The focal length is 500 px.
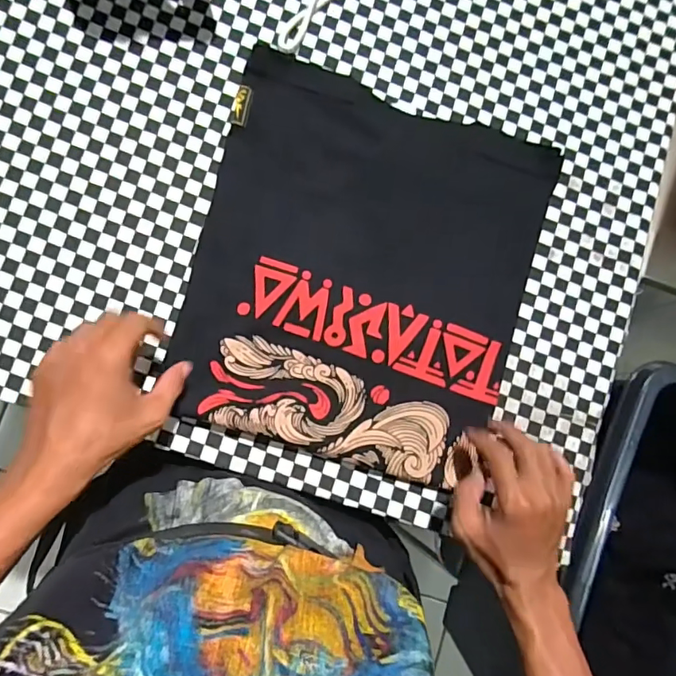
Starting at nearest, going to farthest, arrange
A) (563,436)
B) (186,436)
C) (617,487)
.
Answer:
1. (186,436)
2. (563,436)
3. (617,487)

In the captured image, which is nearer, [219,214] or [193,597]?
[193,597]

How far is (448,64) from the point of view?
21.04 inches

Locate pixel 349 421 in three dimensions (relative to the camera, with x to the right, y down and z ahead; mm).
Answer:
(10, 78, 464)

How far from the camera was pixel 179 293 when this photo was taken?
0.47m

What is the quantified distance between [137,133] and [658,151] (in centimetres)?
53.9

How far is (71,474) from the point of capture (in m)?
0.34

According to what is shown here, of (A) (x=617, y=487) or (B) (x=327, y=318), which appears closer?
(B) (x=327, y=318)

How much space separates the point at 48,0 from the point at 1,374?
0.36 metres

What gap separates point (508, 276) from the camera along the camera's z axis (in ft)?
1.66

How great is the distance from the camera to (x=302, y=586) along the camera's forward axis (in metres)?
0.30

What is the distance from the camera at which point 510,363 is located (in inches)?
19.75

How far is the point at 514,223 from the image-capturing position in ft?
1.66

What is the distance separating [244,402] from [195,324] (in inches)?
3.32

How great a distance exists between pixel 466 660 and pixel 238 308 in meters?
0.69

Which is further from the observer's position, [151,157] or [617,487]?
[617,487]

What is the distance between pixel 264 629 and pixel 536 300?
0.41 m

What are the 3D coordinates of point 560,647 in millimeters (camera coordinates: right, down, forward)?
(166, 232, 378)

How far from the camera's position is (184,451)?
45.4 cm

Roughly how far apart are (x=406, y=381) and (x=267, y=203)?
8.38 inches

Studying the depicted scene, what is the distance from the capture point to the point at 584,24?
560 mm

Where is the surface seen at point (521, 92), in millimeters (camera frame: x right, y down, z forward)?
(193, -259, 540)

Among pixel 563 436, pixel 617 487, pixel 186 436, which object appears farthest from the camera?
pixel 617 487
